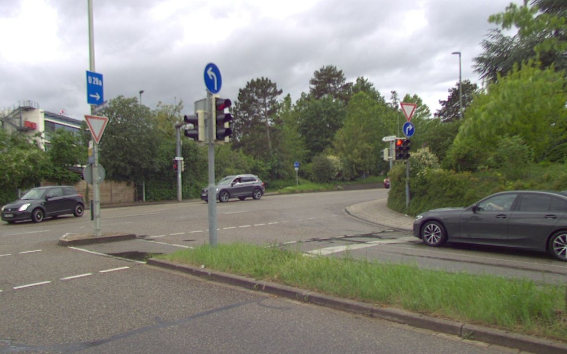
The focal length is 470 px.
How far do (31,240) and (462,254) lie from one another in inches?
499

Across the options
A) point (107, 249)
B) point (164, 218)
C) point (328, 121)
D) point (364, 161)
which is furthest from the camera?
point (328, 121)

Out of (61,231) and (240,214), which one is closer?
(61,231)

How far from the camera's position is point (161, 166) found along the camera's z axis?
37.1 metres

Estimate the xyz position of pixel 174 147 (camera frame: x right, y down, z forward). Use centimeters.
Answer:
(-920, -243, 3892)

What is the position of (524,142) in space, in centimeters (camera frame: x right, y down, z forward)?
(851, -118, 1704)

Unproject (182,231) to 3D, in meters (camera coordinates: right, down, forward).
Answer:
(-3.49, 1.81, 15.93)

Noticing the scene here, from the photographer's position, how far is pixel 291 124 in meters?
78.9

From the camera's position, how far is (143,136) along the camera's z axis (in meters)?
35.9

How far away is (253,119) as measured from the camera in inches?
2482

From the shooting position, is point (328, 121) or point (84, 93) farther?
point (328, 121)

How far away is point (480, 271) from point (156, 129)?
3379 centimetres

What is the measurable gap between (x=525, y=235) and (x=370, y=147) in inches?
1792

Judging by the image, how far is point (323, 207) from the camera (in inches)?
1009

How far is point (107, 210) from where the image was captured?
109 ft

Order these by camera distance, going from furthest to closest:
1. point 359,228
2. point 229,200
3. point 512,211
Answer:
point 229,200 → point 359,228 → point 512,211

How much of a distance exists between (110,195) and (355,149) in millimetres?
28953

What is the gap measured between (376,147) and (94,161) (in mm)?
32223

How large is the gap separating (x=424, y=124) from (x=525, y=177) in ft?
149

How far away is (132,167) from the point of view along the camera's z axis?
120 feet

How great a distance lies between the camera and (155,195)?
3794 cm

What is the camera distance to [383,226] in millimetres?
17285
